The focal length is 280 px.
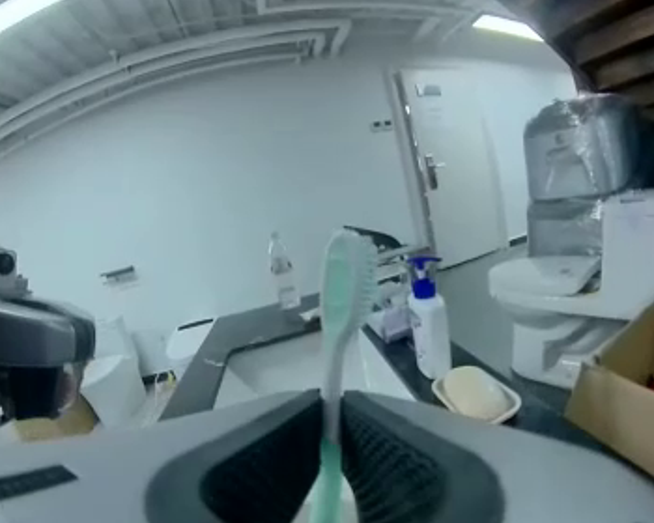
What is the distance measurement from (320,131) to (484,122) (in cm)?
182.5

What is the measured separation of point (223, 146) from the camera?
2194 mm

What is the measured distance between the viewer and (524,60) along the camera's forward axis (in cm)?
263.1

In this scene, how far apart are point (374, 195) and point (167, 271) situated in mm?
1945

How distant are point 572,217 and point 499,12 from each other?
2.40 meters

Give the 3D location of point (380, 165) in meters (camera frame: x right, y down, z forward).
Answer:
(0.487, -0.882, 2.472)

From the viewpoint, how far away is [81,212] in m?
2.03

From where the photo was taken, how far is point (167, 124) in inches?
81.64

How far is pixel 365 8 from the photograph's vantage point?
6.008 ft

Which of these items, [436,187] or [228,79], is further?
[436,187]

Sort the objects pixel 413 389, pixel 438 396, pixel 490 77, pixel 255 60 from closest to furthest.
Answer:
pixel 438 396 < pixel 413 389 < pixel 255 60 < pixel 490 77

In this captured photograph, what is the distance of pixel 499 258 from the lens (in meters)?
2.70

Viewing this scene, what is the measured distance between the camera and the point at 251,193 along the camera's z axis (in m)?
2.29

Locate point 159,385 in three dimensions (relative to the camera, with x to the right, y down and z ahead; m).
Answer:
(-1.448, 1.083, 2.154)

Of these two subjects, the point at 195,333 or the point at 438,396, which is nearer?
the point at 438,396

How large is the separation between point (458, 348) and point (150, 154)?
260.3 cm

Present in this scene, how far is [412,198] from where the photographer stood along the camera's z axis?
257.7 centimetres

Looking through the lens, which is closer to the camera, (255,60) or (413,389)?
(413,389)

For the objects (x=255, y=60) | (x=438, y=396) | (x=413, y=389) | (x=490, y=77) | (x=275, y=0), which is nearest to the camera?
(x=438, y=396)

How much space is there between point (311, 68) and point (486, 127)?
76.50 inches

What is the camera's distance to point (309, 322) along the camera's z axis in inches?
27.73

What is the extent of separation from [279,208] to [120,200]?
4.568ft

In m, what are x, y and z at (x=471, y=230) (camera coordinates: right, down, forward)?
(1.510, -0.315, 2.730)
